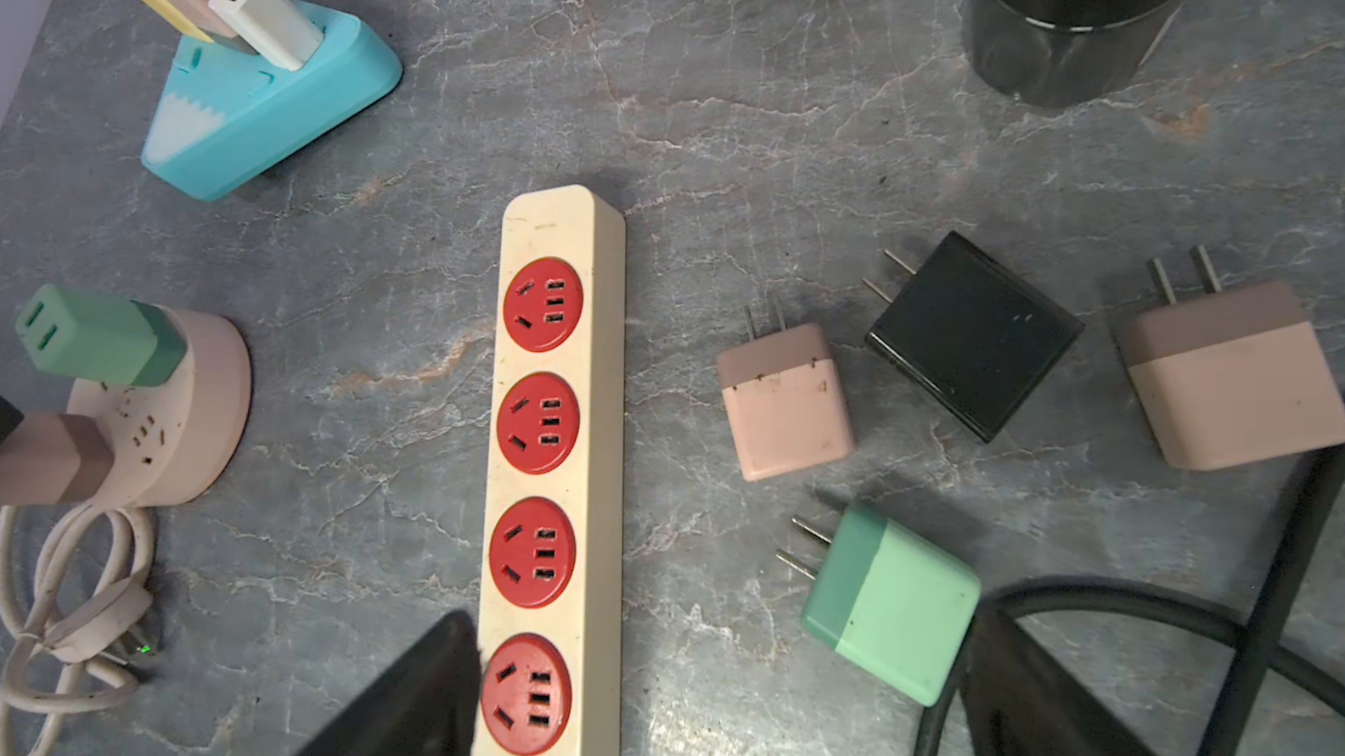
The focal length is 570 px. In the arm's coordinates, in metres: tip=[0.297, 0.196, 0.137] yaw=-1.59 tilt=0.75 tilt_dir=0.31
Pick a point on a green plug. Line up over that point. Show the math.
Green plug: pixel (892, 601)
Where the gripper would land: (817, 556)
Offset right in the image ≈ 0.027 m
Offset up in the image ≈ -0.007 m
Image right, in the arm's axes = (cos(yaw), sin(yaw)) = (cos(-1.59), sin(-1.59)) = (-0.019, -1.000)
Image up, in the arm's axes = (-sin(yaw), cos(yaw)) = (1.000, -0.019)
Move = offset right × image right + offset up × image up = 0.027 × (-0.019, -1.000) + (-0.007) × (1.000, -0.019) = (-0.008, -0.027) m
Target = tip + move = (0.297, 0.196) + (-0.008, -0.027) = (0.289, 0.169) m
Length of the move = √((-0.008)² + (-0.027)²) = 0.028 m
Already lined up (within 0.02 m)? 0.028 ≥ 0.02, so no
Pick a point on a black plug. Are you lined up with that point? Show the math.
Black plug: pixel (971, 332)
Where the gripper would land: (817, 556)
Offset right in the image ≈ 0.057 m
Offset up in the image ≈ 0.071 m
Image right, in the arm's axes = (cos(yaw), sin(yaw)) = (cos(-1.59), sin(-1.59)) = (-0.019, -1.000)
Image up, in the arm's axes = (-sin(yaw), cos(yaw)) = (1.000, -0.019)
Move = offset right × image right + offset up × image up = 0.057 × (-0.019, -1.000) + 0.071 × (1.000, -0.019) = (0.070, -0.058) m
Target = tip + move = (0.297, 0.196) + (0.070, -0.058) = (0.367, 0.138) m
Length of the move = √(0.070² + (-0.058)²) = 0.091 m
Lined up (within 0.02 m)? 0.091 ≥ 0.02, so no
